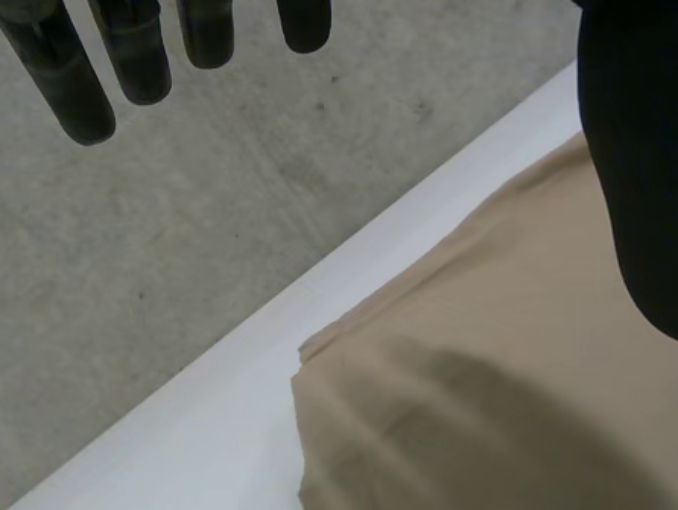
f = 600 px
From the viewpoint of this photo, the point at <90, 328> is 26.1 in away.
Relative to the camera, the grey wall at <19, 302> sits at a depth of 25.4 in.
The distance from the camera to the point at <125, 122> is 26.6 in.
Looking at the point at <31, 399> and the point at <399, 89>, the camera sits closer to the point at <31, 399>.
